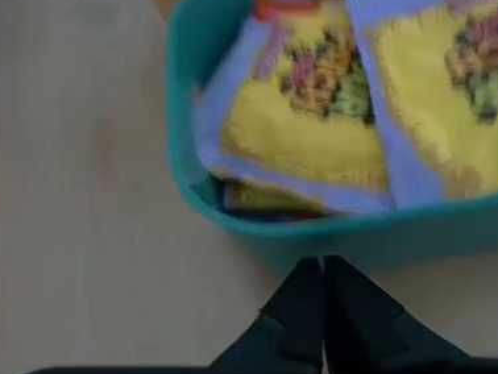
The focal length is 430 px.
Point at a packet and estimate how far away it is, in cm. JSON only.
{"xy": [286, 138], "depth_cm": 12.0}
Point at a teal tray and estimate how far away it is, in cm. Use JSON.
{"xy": [386, 241], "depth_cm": 11.3}
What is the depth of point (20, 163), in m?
0.196
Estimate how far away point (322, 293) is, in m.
0.083
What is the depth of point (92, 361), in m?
0.147
